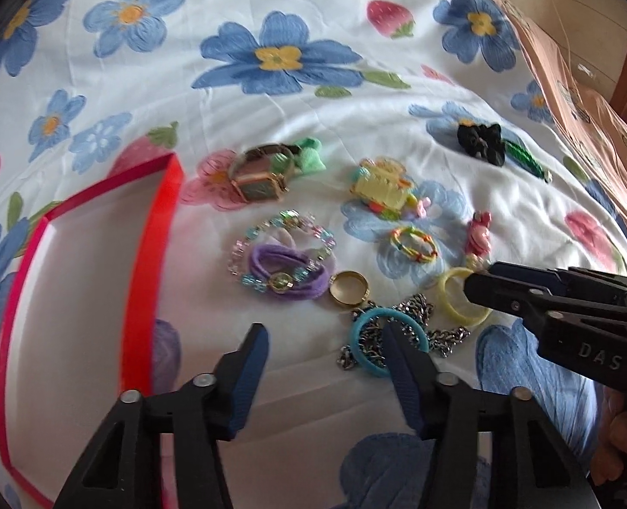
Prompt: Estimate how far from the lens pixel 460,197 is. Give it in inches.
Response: Approximately 7.9 inches.

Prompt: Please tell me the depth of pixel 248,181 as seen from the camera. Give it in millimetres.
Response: About 188 millimetres.

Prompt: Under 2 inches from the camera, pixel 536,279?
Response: no

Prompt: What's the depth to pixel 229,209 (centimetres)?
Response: 19.3 centimetres.

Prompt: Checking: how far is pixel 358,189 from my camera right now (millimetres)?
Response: I'd estimate 182 millimetres.

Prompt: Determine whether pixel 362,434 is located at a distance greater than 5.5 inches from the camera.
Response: no

